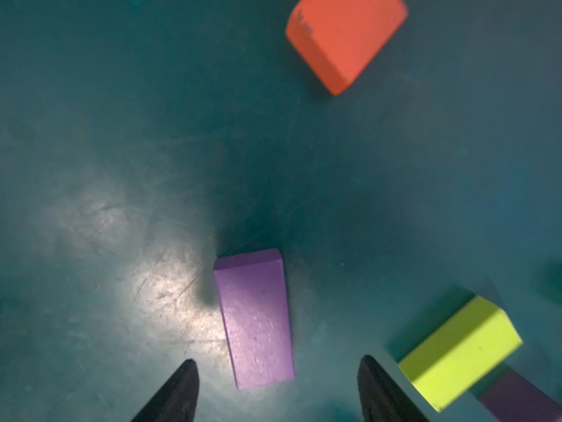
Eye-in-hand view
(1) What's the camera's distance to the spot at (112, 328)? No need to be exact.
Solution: around 0.11 m
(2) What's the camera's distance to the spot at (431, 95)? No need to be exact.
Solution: around 0.11 m
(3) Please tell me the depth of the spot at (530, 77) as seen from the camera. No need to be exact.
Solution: around 0.11 m
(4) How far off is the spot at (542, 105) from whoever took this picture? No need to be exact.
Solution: around 0.12 m
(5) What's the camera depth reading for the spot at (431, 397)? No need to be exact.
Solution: around 0.12 m
